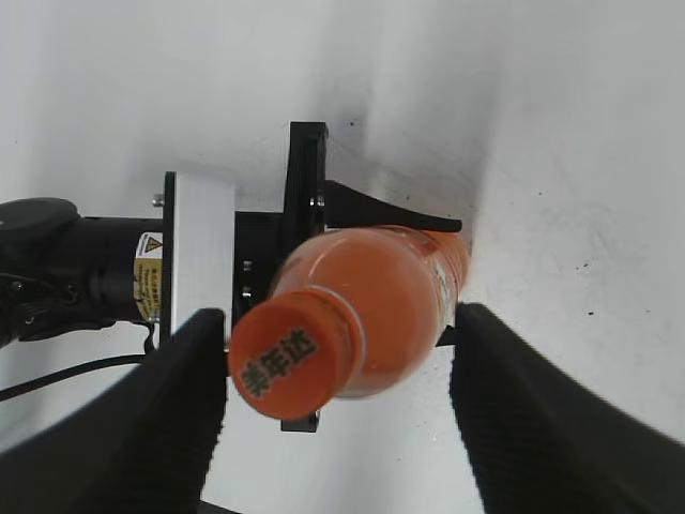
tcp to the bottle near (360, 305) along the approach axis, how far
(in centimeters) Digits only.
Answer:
2.4
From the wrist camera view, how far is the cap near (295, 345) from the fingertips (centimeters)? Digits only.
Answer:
1.0
